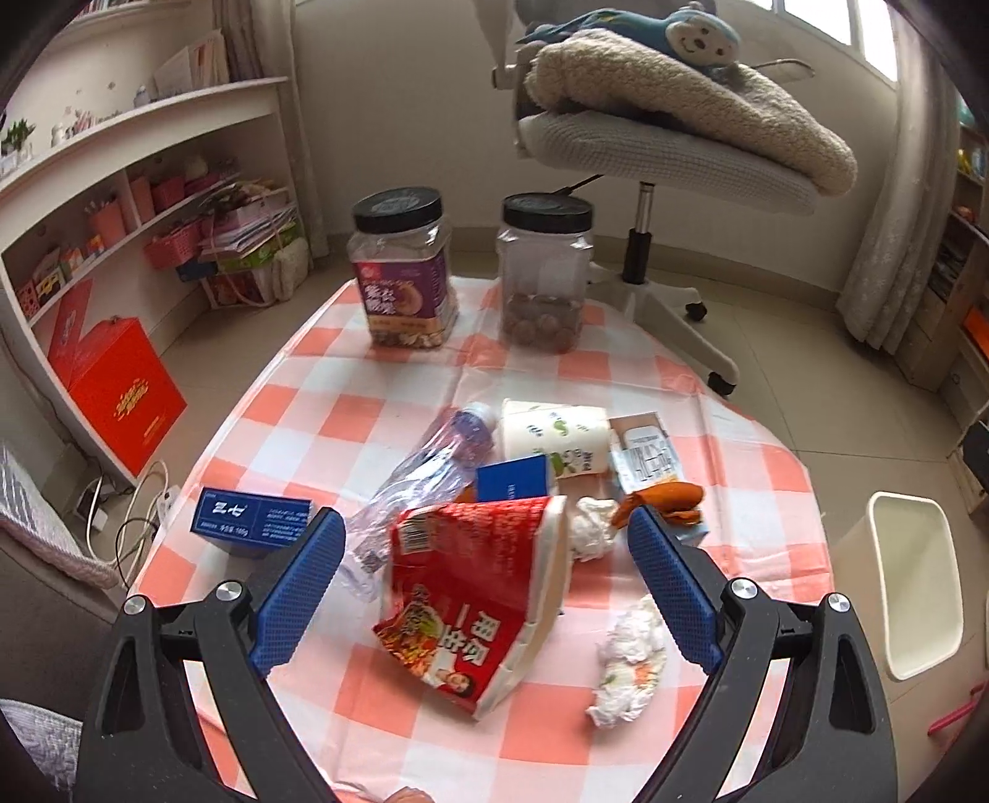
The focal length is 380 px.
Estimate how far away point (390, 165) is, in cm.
102.6
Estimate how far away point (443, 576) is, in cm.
19.4
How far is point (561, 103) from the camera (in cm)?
36.0
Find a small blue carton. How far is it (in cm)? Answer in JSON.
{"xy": [512, 479], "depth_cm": 25.1}
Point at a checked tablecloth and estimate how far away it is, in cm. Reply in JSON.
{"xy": [309, 433], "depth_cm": 34.4}
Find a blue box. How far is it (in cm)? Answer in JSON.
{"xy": [254, 516], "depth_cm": 21.9}
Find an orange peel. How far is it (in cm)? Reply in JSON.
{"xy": [667, 498], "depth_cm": 22.9}
